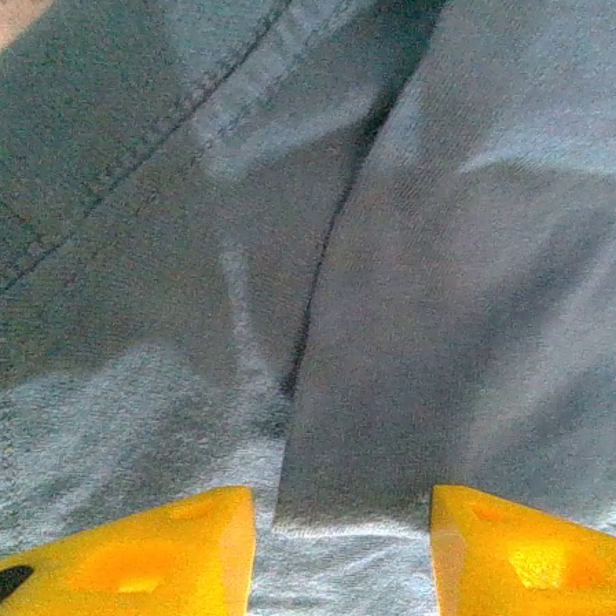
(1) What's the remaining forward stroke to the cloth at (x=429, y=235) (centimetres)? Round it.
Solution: approximately 3 centimeters
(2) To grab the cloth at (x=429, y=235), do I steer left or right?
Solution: right
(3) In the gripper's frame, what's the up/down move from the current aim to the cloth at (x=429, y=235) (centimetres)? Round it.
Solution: up: 4 centimeters
